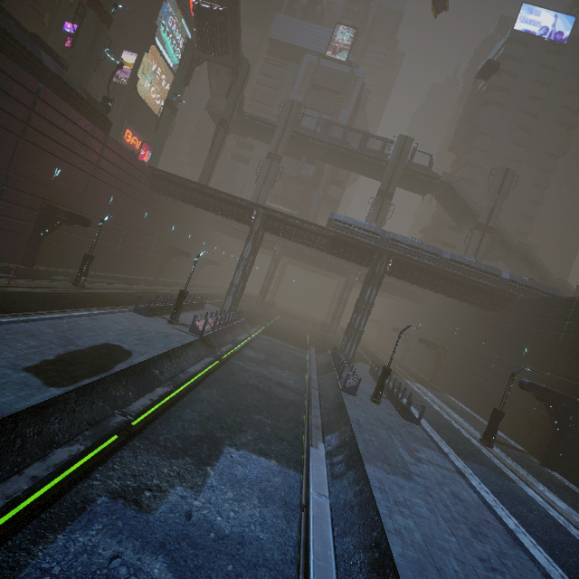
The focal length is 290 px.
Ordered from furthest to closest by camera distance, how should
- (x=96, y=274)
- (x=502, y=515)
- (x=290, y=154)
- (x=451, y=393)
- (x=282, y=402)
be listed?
1. (x=290, y=154)
2. (x=451, y=393)
3. (x=96, y=274)
4. (x=282, y=402)
5. (x=502, y=515)

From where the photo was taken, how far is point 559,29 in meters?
52.5

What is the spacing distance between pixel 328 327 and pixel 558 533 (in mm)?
38137

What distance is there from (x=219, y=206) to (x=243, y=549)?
29273mm

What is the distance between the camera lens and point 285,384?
19953mm

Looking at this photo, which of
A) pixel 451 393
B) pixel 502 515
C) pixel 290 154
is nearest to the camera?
pixel 502 515

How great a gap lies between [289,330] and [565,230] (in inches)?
2930

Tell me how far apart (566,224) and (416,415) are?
264 ft

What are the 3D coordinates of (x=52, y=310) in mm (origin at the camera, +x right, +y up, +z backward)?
(-12054, -1083, -14750)

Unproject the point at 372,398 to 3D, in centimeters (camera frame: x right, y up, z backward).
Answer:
(553, -728, -1933)

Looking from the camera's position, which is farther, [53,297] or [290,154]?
[290,154]

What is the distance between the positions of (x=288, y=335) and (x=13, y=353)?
31833mm

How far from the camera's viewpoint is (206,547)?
679 centimetres

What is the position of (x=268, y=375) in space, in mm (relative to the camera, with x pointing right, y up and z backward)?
(-1492, -6062, -20312)

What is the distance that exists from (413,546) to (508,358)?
25334mm

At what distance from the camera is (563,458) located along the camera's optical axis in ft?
61.2

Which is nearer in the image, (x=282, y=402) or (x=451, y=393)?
(x=282, y=402)

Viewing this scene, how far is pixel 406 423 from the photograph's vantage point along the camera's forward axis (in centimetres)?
1741

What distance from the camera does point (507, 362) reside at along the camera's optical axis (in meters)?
26.0

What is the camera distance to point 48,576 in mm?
5230

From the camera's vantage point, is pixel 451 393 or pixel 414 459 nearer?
pixel 414 459

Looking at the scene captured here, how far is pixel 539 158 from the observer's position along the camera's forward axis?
52562mm

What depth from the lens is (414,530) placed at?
8.30 m
